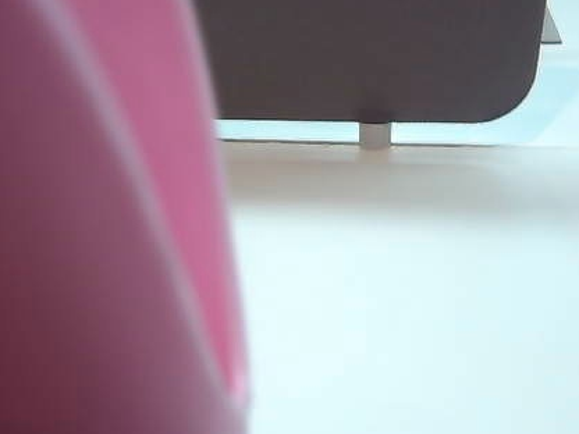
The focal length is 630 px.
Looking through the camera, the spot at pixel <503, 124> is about 50.0 cm away.
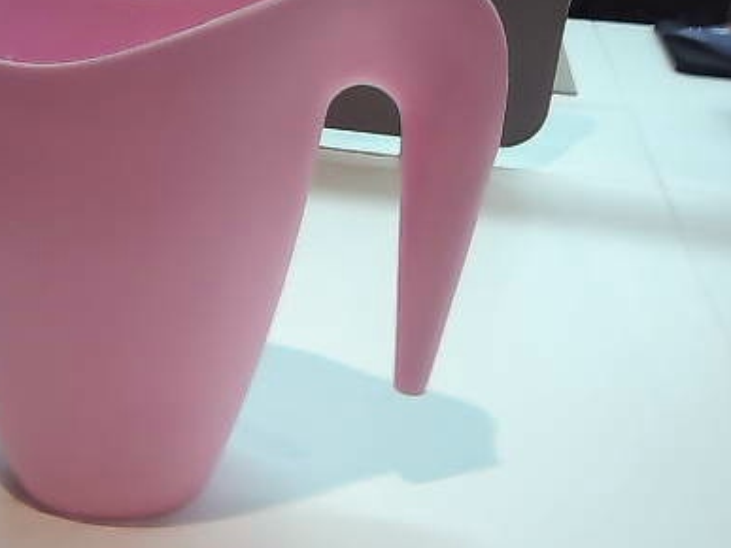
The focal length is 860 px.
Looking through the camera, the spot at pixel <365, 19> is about 25.3 cm away.
